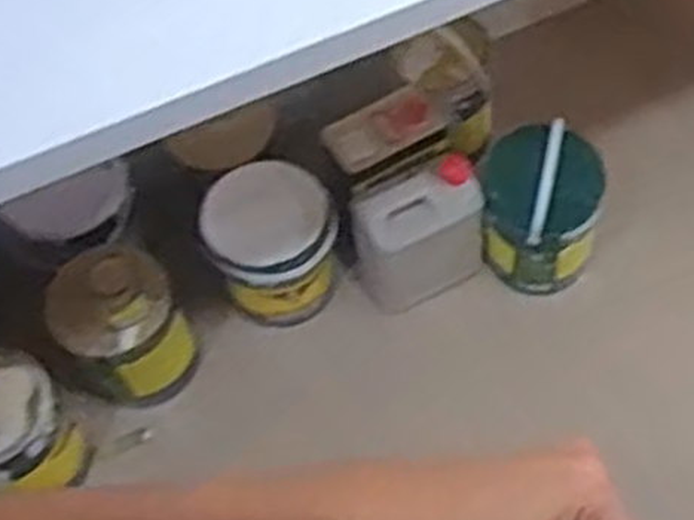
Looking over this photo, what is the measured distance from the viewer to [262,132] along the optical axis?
5.110 feet

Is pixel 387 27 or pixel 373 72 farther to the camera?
pixel 373 72

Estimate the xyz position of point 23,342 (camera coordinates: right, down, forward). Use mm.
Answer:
(-419, 108, 1538)

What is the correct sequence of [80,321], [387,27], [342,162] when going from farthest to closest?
[342,162] → [80,321] → [387,27]

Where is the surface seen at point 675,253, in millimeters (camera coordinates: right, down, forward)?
(492, -10, 1636)

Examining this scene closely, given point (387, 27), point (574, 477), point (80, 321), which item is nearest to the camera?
point (574, 477)

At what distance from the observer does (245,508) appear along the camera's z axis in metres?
0.45

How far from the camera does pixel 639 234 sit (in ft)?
5.41

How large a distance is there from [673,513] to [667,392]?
0.18 meters

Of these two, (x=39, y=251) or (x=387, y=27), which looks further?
(x=39, y=251)

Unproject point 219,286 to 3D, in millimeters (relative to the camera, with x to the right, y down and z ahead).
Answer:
(-177, 37, 1625)

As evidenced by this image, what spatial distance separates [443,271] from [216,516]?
1.22 metres

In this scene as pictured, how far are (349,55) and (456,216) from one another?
1.831ft

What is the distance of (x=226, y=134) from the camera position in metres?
1.55

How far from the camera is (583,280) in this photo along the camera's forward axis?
5.480 feet

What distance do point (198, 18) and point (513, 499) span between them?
884mm

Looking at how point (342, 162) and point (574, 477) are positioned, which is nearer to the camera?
point (574, 477)

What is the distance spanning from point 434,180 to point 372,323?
25.6cm

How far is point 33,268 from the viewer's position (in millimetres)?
1550

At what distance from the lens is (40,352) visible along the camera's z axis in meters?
1.56

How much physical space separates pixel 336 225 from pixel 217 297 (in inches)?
9.24

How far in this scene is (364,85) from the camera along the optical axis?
1.55m

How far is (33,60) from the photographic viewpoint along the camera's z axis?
1.22 meters
